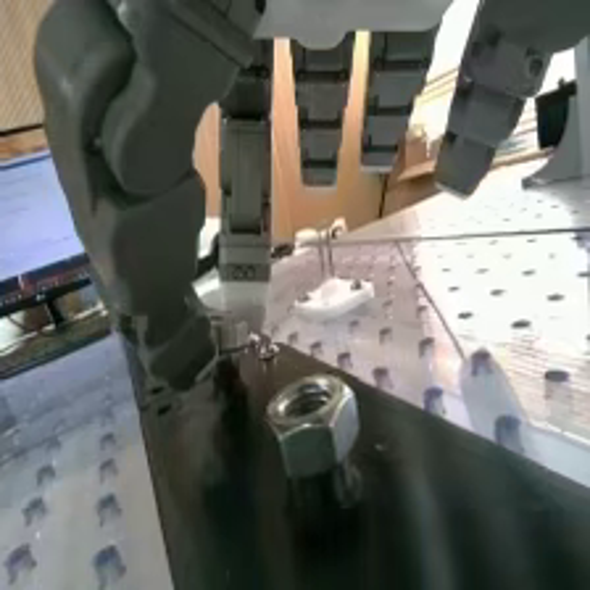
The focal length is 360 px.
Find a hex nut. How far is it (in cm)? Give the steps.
Location: (314, 425)
Edges: (277, 439), (357, 411)
Span in pixels = √((357 − 277)² + (439 − 411)²) = 85 px
Real span ≈ 1.8 cm
Distance = focal length × real span ÷ span in pixels = 360 × 1.8 ÷ 85 = 7.6 cm
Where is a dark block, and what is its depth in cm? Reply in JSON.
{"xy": [409, 507], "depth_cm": 7.3}
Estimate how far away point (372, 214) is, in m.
3.362
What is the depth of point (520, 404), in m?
0.099
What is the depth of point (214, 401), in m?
0.142
